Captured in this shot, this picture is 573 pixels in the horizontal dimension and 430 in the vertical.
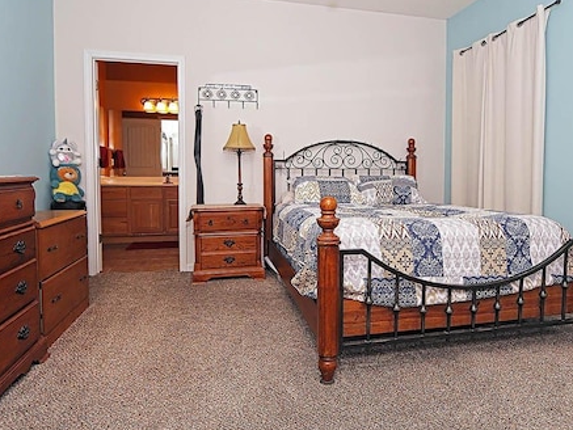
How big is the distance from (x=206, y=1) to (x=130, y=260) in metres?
2.83

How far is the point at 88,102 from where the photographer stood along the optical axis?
152 inches

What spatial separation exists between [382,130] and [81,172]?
2.97 meters

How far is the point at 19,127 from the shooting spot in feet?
10.5

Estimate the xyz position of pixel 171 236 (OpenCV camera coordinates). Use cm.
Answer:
(-160, 29, 598)

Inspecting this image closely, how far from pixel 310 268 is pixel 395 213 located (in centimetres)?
99

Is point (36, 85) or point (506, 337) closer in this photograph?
point (506, 337)

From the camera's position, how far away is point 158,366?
2139mm

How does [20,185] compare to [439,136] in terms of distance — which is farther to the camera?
[439,136]

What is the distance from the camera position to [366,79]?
167 inches

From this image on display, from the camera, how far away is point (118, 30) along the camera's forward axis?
3810 millimetres

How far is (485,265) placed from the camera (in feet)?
6.87

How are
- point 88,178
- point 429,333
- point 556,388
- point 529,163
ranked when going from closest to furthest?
point 556,388 < point 429,333 < point 529,163 < point 88,178

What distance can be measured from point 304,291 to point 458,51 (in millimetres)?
3291

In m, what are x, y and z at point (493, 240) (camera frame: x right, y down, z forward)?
(1.11, 0.13, 2.12)

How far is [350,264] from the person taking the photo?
1.99m

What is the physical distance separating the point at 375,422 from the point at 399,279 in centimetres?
65

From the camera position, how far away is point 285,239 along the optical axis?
3.19 m

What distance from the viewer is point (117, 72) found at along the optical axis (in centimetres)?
594

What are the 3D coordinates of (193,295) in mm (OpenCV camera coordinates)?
(-709, 617, 3309)

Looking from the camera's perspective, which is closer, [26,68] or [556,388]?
[556,388]

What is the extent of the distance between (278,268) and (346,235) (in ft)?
4.95

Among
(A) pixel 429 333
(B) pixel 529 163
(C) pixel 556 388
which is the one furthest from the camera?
(B) pixel 529 163
